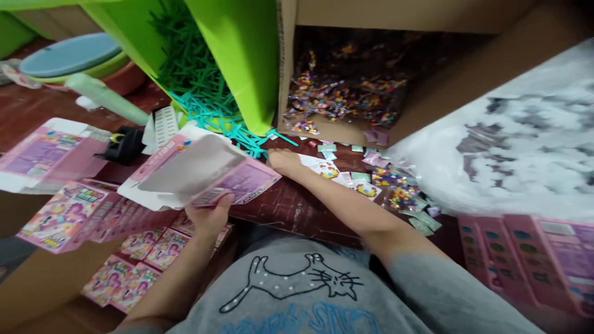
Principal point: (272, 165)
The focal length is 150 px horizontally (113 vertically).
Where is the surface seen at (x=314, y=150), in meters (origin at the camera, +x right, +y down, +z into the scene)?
(0.131, -0.064, 0.462)

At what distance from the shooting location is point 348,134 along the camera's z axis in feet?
1.537

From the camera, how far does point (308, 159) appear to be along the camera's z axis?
0.444 meters

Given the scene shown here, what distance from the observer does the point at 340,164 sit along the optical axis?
1.455 ft

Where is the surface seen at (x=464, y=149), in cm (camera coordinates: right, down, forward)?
(61.2, -7.2, 47.0)

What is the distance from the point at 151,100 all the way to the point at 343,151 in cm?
77.0

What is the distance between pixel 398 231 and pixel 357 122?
417 millimetres

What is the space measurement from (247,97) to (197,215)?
0.365 metres

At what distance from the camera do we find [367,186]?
41.2cm

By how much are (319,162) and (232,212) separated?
305 mm

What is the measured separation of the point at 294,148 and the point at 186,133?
1.060 ft

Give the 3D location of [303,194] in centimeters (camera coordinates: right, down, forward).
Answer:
(8.7, 10.1, 40.7)

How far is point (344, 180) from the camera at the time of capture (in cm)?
41.7

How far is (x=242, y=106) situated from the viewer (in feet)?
1.226

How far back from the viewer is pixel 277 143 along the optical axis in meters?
0.481

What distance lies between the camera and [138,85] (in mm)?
592

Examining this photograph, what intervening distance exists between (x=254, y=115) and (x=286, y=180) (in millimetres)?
271

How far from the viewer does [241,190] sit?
0.921 ft
